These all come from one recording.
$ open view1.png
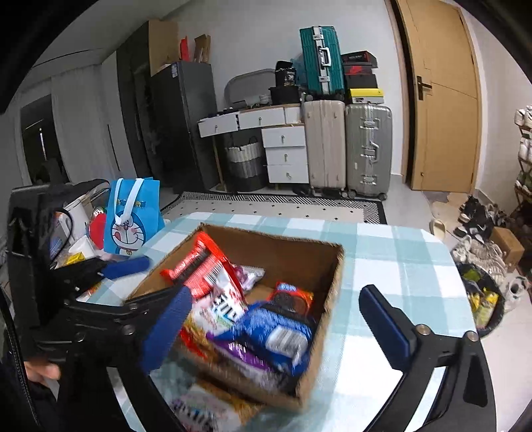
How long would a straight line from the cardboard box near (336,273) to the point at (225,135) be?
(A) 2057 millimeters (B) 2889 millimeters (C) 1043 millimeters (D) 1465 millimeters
A
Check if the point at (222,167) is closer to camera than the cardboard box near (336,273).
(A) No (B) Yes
A
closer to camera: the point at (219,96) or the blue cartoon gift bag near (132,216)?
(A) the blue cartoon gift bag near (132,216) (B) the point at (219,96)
A
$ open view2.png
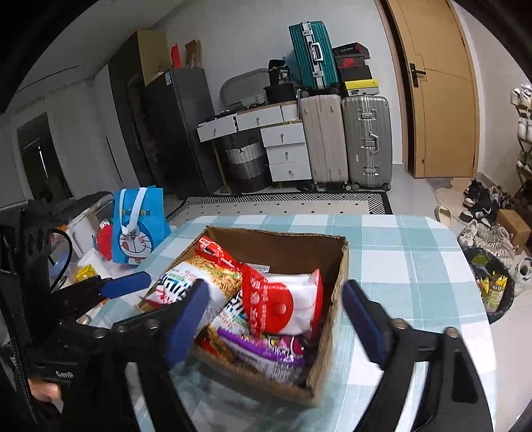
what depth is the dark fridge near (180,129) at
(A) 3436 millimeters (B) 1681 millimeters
B
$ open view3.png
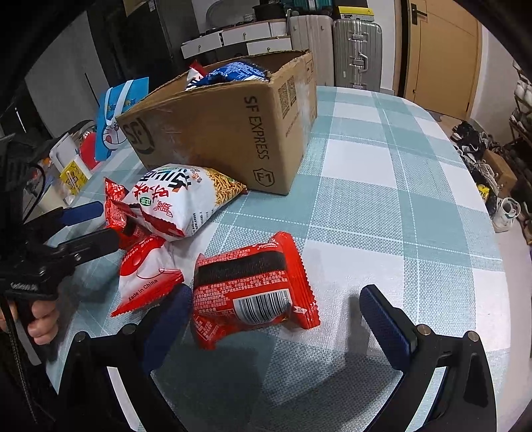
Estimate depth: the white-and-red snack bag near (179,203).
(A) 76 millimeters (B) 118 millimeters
B
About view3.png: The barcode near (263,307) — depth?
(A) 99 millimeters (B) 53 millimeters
A
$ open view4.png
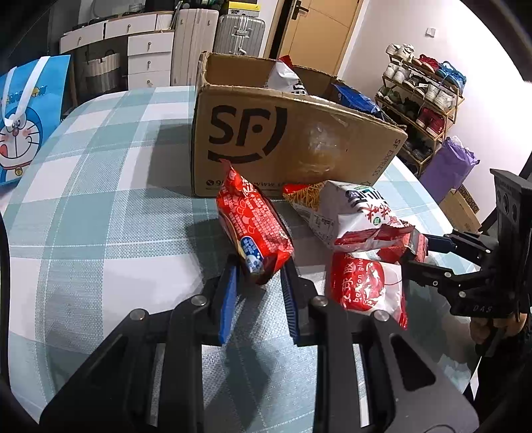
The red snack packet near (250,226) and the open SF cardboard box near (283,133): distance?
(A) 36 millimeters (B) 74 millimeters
B
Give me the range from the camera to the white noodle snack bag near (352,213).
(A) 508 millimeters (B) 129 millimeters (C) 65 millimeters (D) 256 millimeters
B
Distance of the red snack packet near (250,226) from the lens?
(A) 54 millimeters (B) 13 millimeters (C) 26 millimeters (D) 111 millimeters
D
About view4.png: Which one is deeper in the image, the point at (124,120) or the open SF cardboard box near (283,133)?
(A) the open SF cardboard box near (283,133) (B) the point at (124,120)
B
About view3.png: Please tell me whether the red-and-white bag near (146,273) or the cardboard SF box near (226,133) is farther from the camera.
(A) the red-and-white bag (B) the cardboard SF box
B
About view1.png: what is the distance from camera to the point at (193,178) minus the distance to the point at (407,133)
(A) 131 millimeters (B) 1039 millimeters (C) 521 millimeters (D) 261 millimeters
C
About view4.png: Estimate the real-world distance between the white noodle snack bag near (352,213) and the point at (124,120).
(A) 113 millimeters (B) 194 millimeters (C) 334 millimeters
C
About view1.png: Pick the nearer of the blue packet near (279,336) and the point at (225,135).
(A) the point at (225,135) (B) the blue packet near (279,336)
B
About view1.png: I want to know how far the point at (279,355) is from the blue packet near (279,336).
14 millimeters
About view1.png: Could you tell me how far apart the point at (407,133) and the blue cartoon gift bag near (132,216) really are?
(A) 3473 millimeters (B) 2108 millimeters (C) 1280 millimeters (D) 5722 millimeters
B
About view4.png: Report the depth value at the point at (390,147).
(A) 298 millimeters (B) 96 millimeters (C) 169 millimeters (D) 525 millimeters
C
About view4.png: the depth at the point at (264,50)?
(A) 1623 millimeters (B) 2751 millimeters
A
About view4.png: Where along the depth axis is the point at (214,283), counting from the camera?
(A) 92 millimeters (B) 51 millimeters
A
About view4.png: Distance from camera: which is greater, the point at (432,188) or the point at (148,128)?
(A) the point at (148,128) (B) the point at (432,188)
B
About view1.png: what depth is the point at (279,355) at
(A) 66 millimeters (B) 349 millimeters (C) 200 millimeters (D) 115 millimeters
D
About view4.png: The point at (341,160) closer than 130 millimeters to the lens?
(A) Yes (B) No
B
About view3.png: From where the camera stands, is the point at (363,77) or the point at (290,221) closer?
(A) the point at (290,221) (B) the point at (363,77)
A
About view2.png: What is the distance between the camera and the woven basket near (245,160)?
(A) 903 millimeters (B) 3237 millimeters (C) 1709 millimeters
C
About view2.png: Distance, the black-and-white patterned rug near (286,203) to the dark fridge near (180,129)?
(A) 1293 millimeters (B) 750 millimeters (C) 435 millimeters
A
